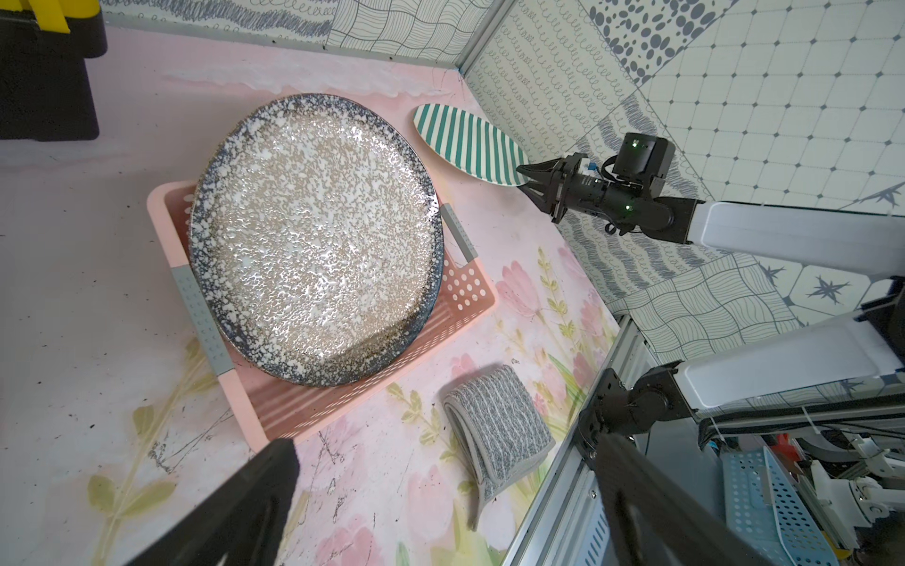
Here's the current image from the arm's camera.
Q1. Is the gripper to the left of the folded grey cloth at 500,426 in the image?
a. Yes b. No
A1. a

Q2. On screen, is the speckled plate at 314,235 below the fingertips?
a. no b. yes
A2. a

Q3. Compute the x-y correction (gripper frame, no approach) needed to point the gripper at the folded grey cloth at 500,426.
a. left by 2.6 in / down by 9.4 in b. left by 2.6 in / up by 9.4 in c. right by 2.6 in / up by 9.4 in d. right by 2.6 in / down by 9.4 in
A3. d

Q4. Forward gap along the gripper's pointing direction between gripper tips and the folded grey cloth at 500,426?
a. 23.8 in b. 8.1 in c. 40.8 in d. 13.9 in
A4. b

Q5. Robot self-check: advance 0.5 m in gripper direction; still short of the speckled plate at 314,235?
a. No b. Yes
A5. a

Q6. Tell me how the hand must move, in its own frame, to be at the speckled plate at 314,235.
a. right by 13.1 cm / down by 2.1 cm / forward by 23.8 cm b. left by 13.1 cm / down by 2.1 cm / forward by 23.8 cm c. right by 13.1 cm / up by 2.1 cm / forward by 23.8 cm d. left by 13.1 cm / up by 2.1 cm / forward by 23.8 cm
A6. b

